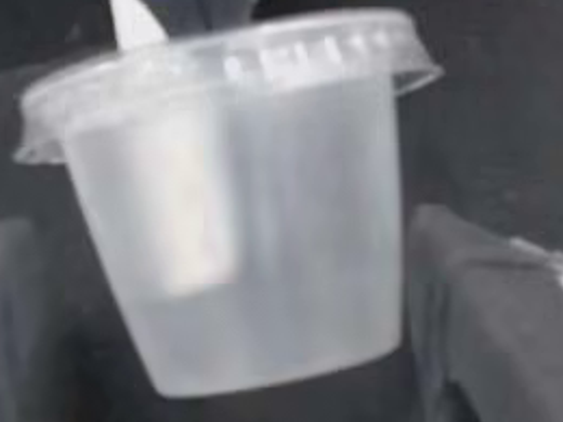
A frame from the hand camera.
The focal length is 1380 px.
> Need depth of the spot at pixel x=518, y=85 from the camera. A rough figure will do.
Around 0.16 m.
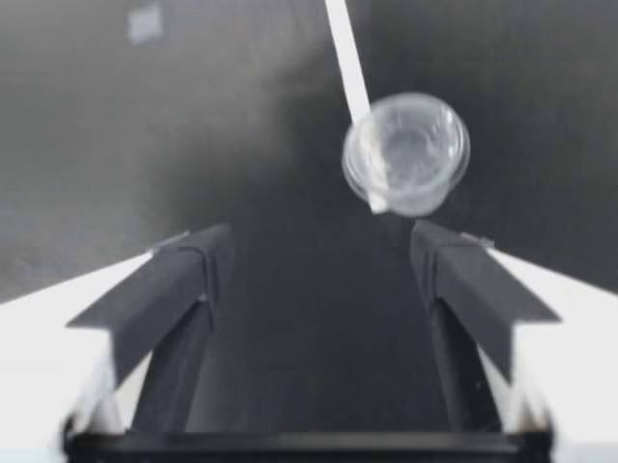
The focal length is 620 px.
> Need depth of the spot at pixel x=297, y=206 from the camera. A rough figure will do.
Around 0.26 m.
